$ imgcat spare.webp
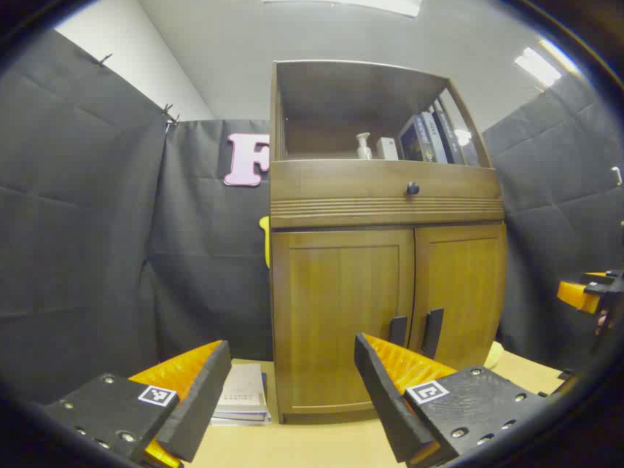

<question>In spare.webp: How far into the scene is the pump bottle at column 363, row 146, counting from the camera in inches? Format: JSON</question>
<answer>{"result_in": 24.9}</answer>
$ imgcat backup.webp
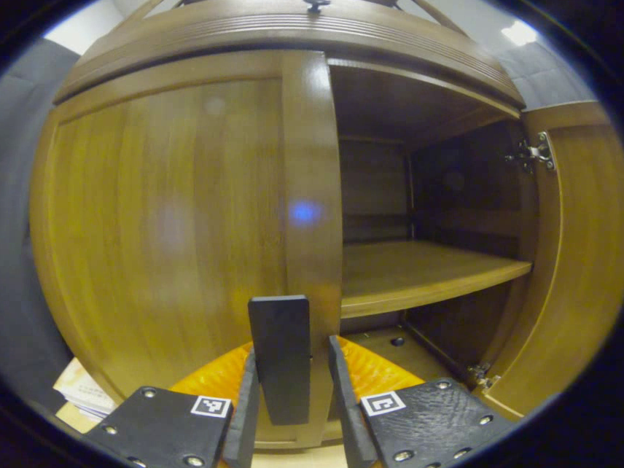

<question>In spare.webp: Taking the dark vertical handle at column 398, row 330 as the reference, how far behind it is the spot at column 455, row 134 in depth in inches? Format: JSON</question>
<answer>{"result_in": 7.3}</answer>
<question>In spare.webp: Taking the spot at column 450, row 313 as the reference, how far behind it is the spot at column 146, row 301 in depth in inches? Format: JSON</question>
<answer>{"result_in": 10.5}</answer>
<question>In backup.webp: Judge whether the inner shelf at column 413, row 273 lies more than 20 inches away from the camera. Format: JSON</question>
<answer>{"result": false}</answer>
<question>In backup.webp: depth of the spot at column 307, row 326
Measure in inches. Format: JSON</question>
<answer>{"result_in": 4.4}</answer>
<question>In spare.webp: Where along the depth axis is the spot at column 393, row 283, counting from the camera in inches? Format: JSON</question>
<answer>{"result_in": 17.0}</answer>
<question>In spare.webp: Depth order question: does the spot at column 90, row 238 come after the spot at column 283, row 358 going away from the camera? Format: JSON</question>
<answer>{"result": true}</answer>
